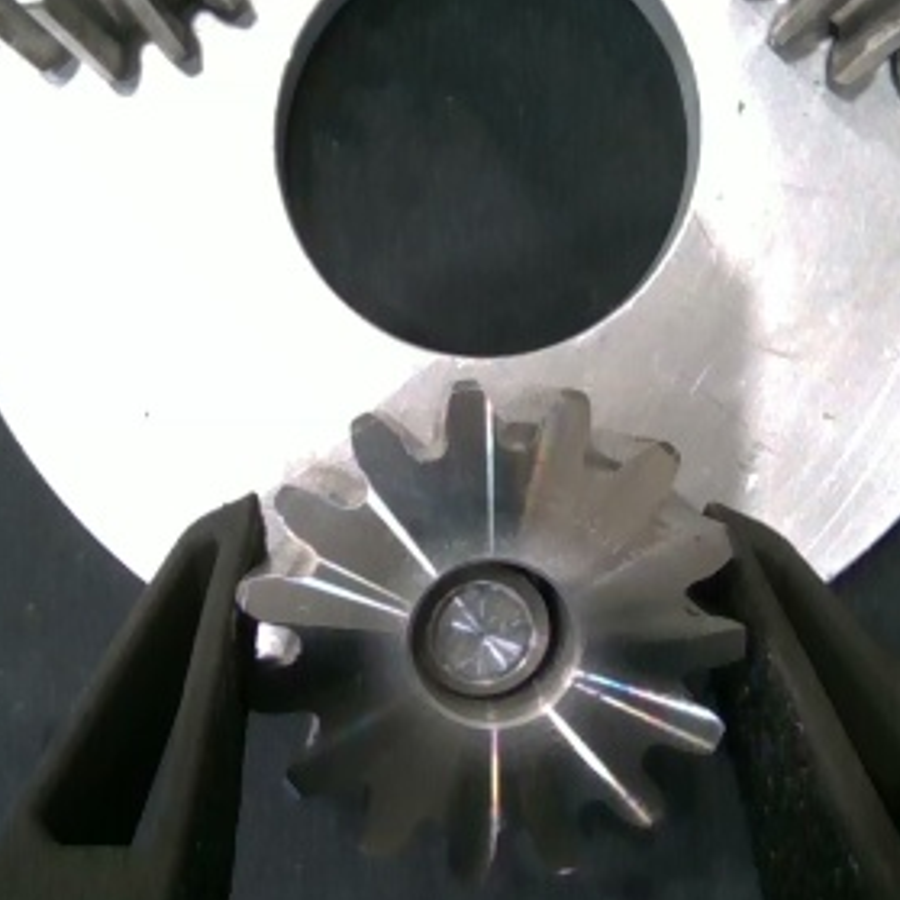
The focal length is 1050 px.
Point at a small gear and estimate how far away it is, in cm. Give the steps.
Pixel: (488, 614)
Edge pixels: (460, 385), (520, 820)
Apparent size = sqrt((520 - 460)^2 + (820 - 385)^2) = 439 px
True size: about 4.4 cm
Depth = focal length * true size / apparent size = 1050 * 4.4 / 439 = 10.5 cm
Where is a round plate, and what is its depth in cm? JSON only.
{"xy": [801, 350], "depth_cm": 12.9}
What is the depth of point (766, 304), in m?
0.13
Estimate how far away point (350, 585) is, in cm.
10.4
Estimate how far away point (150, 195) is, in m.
0.13
